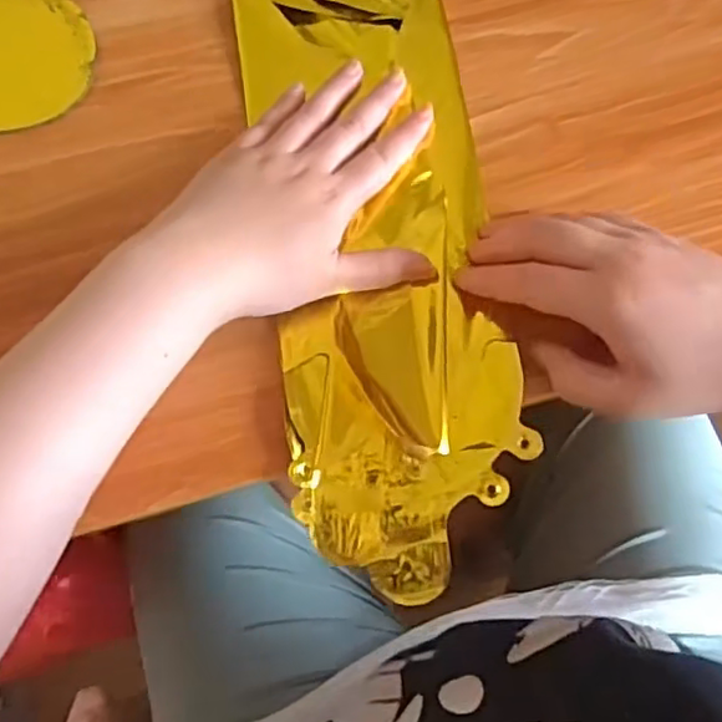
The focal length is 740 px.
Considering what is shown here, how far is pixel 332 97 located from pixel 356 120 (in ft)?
0.07

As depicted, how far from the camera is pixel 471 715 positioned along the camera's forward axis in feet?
1.12

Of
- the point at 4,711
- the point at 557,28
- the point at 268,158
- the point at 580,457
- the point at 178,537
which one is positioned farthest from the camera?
the point at 4,711

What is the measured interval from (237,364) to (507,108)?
20.9 centimetres

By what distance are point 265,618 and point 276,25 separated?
431 mm

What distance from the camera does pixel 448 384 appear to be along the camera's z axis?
1.238 feet

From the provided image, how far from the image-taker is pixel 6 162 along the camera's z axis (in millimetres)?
399

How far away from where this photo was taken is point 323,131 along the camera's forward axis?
0.39 m

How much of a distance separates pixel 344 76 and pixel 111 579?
47.0cm

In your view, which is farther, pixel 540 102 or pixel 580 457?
pixel 580 457

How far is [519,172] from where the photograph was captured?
1.321 ft

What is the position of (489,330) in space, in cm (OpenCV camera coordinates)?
(6.7, -1.7, 38.3)

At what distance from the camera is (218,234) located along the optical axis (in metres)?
0.35

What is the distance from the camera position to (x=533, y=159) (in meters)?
0.40

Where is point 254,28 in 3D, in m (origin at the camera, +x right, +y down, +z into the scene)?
(-0.061, -0.194, 0.413)

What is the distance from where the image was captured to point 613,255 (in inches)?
12.71

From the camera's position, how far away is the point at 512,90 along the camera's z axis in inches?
16.20

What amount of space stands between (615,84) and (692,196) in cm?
7.9

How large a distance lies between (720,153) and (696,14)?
0.294 ft

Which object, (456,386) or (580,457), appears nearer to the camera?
(456,386)

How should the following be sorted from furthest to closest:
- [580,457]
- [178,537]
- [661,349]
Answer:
1. [580,457]
2. [178,537]
3. [661,349]

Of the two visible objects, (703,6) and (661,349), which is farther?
(703,6)

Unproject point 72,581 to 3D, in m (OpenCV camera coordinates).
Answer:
(-0.231, 0.175, 0.615)
